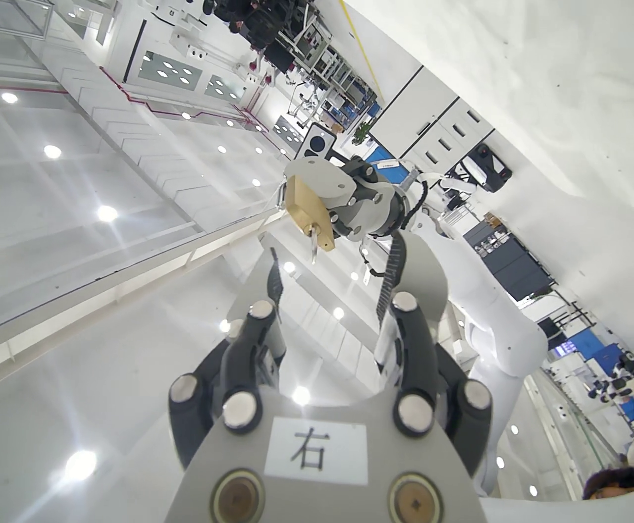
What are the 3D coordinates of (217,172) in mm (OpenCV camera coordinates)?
(-1901, -1527, 4435)

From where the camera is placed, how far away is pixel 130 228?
3.118 metres

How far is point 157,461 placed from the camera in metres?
2.029

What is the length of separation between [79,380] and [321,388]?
2769mm

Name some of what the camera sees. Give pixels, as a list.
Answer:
- small silver key (313, 246)

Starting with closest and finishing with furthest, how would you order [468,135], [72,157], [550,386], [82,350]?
1. [468,135]
2. [82,350]
3. [72,157]
4. [550,386]

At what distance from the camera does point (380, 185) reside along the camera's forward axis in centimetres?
23.7

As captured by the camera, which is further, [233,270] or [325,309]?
[325,309]

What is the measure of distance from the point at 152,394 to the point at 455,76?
3.224m

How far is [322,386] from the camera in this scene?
3.434m

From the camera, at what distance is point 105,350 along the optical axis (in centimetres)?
227.9

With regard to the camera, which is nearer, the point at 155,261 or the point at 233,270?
the point at 155,261

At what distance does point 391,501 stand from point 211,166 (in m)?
5.189

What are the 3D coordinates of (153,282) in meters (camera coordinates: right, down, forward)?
(-2.088, 0.366, 2.951)

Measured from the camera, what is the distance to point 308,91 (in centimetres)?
507.5

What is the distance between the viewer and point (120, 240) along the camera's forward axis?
295.6 cm

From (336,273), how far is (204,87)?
508.7 centimetres

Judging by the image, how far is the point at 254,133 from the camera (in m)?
5.924
